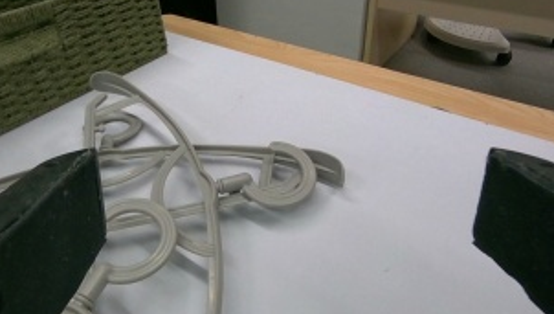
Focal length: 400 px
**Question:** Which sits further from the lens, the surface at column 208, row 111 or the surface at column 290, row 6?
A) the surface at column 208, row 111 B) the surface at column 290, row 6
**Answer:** B

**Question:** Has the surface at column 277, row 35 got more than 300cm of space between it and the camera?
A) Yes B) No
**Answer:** B

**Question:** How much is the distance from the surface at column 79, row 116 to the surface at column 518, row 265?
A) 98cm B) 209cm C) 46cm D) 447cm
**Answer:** C

